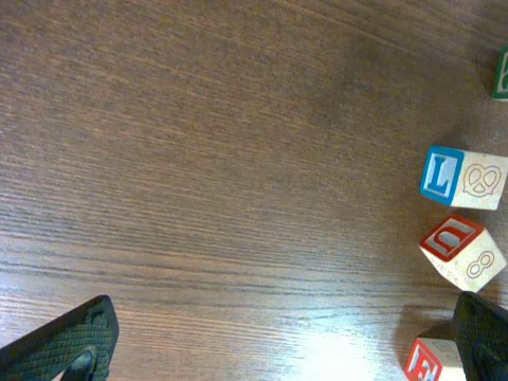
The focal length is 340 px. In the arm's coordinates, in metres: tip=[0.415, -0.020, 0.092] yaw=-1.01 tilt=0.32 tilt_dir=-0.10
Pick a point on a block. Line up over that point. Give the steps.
Block: at (464, 174)
Going straight down, the gripper lands at: (249, 216)
Error right in the image ≈ 0.109 m
Error up in the image ≈ 0.026 m
Image right, in the arm's axes = (cos(yaw), sin(yaw)) = (cos(-1.01), sin(-1.01)) = (0.532, -0.847)
Image up, in the arm's axes = (-sin(yaw), cos(yaw)) = (0.847, 0.532)
Move = error right × image right + error up × image up = 0.109 × (0.532, -0.847) + 0.026 × (0.847, 0.532) = (0.080, -0.078) m
Target = tip + move = (0.415, -0.020) + (0.080, -0.078) = (0.495, -0.098) m
Distance to move = √(0.080² + (-0.078)²) = 0.112 m
Lined up before the move (within 0.02 m)? 0.112 ≥ 0.02, so no
